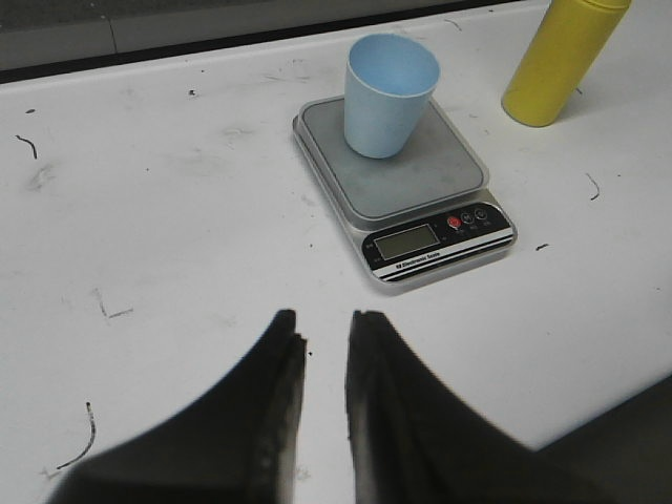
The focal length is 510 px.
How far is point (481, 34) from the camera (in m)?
0.668
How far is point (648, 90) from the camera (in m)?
0.645
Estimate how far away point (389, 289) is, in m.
0.427
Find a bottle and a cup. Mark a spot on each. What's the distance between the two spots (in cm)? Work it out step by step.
Bottle: pixel (574, 30), depth ≈ 47.7 cm
Cup: pixel (393, 74), depth ≈ 44.6 cm
Offset in the image plane ≈ 17.6 cm
Depth offset = 47.7 - 44.6 = 3.1 cm
Straight-line distance = √(offset in the image plane² + depth offset²) = √(17.6² + 3.1²) = 17.9 cm
